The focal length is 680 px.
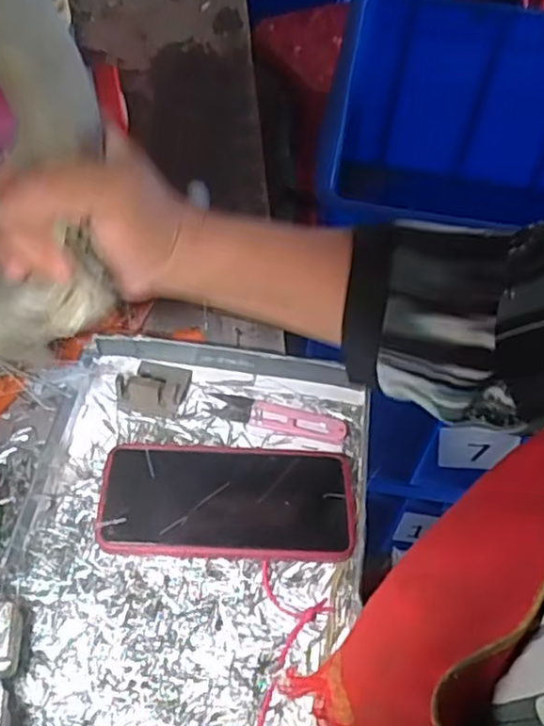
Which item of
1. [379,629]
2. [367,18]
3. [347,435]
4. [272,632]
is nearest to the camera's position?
[379,629]

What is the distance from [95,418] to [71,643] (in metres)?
0.167

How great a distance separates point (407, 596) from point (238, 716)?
0.153m

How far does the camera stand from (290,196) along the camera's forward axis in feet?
4.233

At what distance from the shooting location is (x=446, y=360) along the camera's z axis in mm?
372

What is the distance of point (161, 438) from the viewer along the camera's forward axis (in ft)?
1.559

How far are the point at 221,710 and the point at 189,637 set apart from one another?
0.146 ft

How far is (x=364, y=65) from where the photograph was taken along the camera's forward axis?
920 mm

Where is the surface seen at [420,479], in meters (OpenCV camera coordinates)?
(0.211, 0.169, 0.959)

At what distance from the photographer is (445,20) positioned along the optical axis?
33.80 inches

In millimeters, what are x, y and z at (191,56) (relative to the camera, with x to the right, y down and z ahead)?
(-93, -349, 816)

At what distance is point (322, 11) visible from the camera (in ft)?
4.250

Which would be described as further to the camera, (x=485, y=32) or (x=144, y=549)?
(x=485, y=32)

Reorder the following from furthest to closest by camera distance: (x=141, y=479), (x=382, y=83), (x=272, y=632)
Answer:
(x=382, y=83)
(x=141, y=479)
(x=272, y=632)

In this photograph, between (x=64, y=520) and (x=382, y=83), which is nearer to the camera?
(x=64, y=520)

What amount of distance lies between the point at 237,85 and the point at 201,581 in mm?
570

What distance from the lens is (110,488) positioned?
431 millimetres

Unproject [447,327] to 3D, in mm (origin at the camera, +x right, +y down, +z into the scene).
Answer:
(93, -18, 363)

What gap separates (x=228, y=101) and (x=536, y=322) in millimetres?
534

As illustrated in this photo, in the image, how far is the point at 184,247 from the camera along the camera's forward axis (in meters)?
0.334

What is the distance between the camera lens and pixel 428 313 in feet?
1.186

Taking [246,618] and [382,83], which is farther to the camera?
[382,83]

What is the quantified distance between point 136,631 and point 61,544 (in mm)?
73
